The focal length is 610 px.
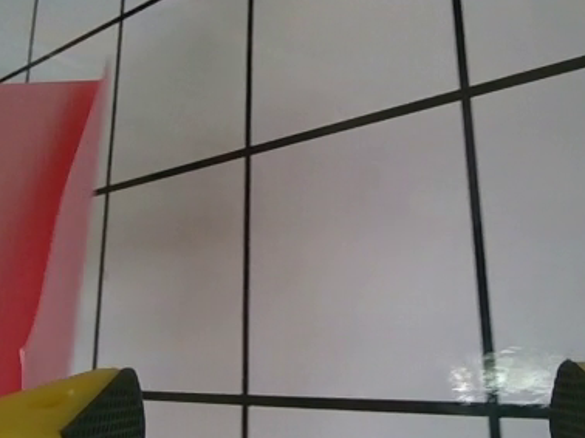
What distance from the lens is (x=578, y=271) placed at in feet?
0.558

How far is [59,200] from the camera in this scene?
6.60 inches

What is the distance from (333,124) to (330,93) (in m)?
0.013

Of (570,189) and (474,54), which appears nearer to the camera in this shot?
(570,189)

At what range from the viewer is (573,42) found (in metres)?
0.179

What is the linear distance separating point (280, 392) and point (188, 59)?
0.538ft

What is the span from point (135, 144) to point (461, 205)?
0.183 meters

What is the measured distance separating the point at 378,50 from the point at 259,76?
6.1cm

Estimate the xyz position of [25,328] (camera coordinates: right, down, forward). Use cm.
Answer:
(-6.8, 2.8, 16.3)

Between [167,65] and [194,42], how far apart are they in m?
0.020

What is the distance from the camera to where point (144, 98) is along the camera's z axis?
1.037 ft

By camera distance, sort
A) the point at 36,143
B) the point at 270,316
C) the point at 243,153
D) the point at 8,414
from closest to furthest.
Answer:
the point at 8,414
the point at 36,143
the point at 270,316
the point at 243,153

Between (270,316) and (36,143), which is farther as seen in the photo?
(270,316)

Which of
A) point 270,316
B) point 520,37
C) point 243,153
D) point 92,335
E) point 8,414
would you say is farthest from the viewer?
point 92,335

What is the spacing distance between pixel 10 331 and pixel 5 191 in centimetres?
3.6

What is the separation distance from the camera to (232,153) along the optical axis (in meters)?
0.268

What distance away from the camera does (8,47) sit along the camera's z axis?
43.0cm

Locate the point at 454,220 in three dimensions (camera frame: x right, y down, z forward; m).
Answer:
(0.053, 0.000, 0.197)

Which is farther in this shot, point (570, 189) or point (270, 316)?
point (270, 316)

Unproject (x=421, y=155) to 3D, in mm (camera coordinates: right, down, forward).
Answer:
(45, -22, 208)

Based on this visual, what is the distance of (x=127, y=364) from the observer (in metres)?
0.291

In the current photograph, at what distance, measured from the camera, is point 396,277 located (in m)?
0.207

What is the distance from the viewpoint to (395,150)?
21.5 cm
